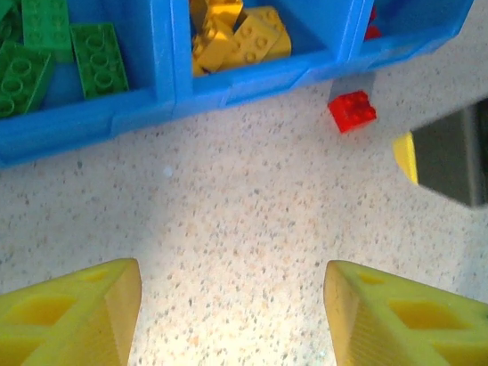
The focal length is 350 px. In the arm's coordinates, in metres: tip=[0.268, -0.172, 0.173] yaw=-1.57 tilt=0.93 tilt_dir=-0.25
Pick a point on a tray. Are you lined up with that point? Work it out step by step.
Tray: pixel (76, 121)
Spot straight below the gripper: (158, 293)
Error right in the image: about -0.063 m
Error up in the image: about 0.092 m
Image right, in the arm's axes = (cos(yaw), sin(yaw)) = (cos(-1.57), sin(-1.57)) = (0.001, -1.000)
Image up, in the arm's axes = (-sin(yaw), cos(yaw)) = (1.000, 0.001)
Move = error right * image right + error up * image up = -0.063 * (0.001, -1.000) + 0.092 * (1.000, 0.001) = (0.092, 0.063) m
Target = tip + move = (0.268, -0.172) + (0.092, 0.063) = (0.360, -0.109) m
Length of the move = sqrt(0.092^2 + 0.063^2) = 0.112 m
Lined up (within 0.02 m)? 0.112 >= 0.02, so no
